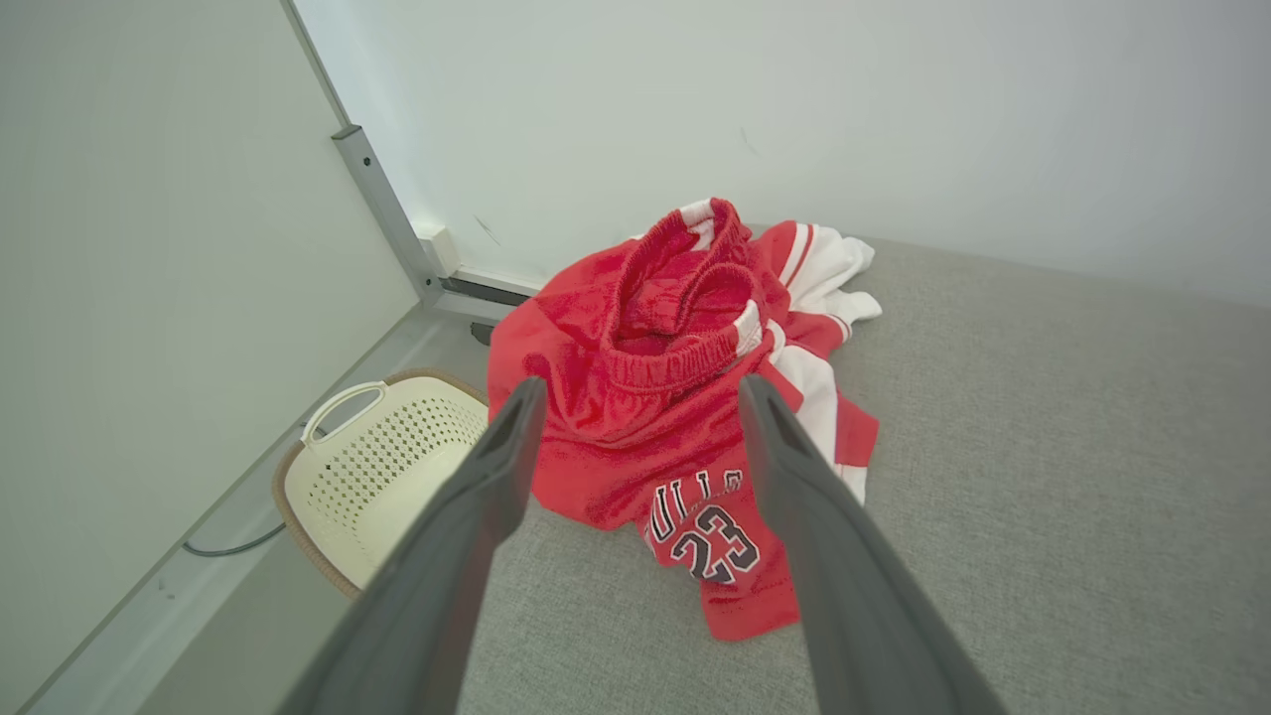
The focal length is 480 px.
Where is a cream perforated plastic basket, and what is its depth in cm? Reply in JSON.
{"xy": [397, 448], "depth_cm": 71.4}
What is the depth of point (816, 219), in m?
0.58
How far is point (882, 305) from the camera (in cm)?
35.6
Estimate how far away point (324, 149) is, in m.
0.71
